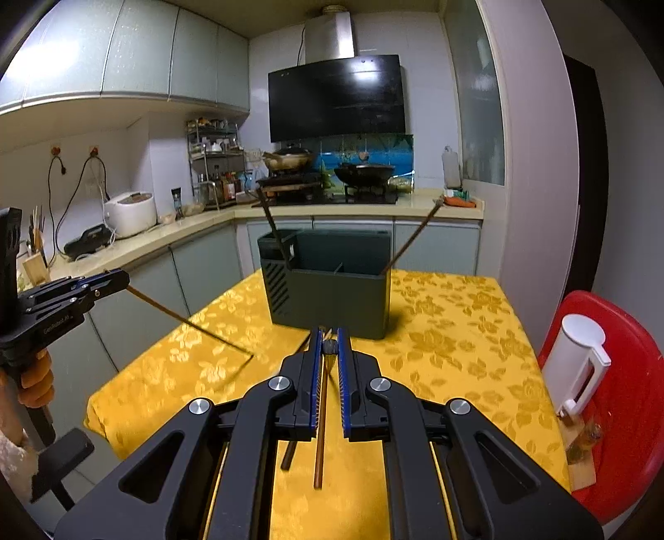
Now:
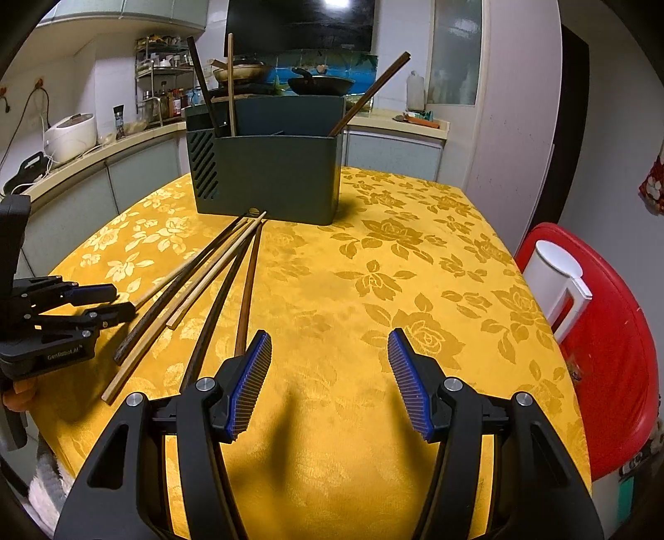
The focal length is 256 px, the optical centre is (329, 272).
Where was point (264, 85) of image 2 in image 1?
[312, 172]
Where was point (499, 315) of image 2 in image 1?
[508, 407]
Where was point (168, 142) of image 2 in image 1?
[226, 228]
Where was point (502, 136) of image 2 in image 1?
[532, 212]
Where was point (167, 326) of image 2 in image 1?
hidden
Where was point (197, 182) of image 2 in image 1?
[272, 301]
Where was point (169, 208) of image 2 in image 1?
[245, 315]
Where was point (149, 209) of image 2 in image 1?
[225, 312]
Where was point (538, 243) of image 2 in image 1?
[565, 319]
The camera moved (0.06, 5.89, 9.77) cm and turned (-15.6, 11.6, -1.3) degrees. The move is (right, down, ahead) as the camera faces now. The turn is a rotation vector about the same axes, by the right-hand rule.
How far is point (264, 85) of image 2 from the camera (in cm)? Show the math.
Same point in image 1: (312, 172)
Lens distortion: too large to triangulate
Estimated depth: about 103.1 cm
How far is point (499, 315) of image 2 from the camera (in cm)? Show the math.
Same point in image 1: (508, 407)
Lens distortion: too large to triangulate
Estimated depth: about 21.1 cm
